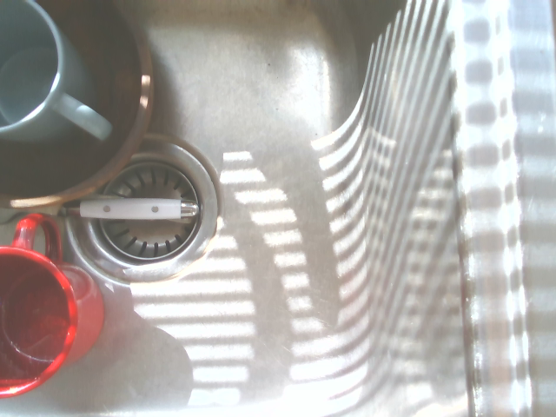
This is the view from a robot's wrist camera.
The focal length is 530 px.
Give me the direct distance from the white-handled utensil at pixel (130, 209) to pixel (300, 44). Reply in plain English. In the real scene, the white-handled utensil at pixel (130, 209) and pixel (300, 44) are separated by 7.1 inches, point to point.
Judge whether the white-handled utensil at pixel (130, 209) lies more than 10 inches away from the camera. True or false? True.
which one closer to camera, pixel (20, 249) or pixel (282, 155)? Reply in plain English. In the depth comparison of pixel (20, 249) and pixel (282, 155), the closer one is pixel (20, 249).
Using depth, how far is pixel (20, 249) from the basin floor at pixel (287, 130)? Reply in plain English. The distance separating pixel (20, 249) and the basin floor at pixel (287, 130) is roughly 7.9 inches.
